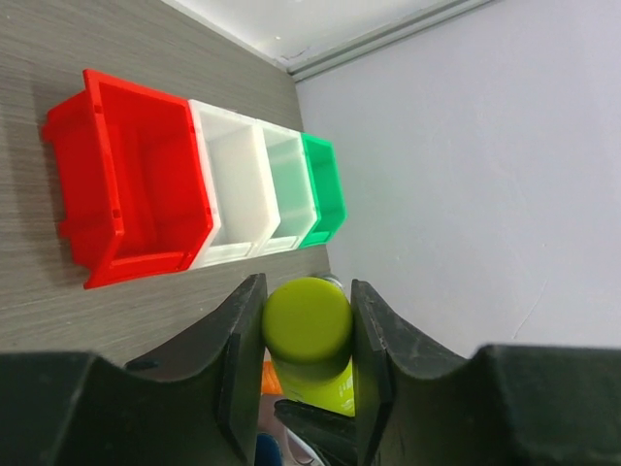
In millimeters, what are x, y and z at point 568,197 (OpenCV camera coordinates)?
(426, -58, 686)

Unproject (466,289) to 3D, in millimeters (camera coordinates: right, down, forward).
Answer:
(284, 104, 761)

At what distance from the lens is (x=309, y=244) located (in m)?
0.711

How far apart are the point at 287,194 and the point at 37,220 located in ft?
1.207

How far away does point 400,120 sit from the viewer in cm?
80.7

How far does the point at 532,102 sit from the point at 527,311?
357 millimetres

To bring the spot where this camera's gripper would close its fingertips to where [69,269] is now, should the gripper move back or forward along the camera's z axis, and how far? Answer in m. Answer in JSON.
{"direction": "forward", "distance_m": 0.230}

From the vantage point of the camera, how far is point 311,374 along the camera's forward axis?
124 mm

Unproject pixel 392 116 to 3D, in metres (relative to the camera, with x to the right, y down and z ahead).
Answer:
(0.159, -0.227, 0.813)

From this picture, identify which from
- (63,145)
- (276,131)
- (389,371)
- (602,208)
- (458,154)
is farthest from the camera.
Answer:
(458,154)

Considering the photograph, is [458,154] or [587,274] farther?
[458,154]

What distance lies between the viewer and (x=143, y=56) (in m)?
0.513

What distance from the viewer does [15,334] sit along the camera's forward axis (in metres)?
0.329

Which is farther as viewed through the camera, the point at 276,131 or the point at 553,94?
the point at 553,94

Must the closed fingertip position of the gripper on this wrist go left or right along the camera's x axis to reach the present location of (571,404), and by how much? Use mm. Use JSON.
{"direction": "right", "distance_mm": 22}

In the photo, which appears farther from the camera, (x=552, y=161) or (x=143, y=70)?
(x=552, y=161)

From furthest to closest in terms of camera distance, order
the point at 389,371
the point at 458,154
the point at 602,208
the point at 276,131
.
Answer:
the point at 458,154
the point at 602,208
the point at 276,131
the point at 389,371

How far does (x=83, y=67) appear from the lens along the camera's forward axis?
0.435m

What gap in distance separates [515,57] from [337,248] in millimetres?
473

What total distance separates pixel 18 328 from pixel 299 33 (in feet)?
2.122

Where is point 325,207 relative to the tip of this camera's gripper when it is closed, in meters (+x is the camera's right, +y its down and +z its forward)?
(0.030, -0.065, 0.618)

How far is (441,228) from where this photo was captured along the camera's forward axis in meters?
0.779

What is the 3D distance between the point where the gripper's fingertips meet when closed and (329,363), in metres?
0.036

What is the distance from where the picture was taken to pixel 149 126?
0.458 meters

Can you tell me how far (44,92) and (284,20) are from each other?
0.442 m

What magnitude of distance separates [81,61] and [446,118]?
1.951 ft

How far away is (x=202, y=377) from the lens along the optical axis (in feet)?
0.214
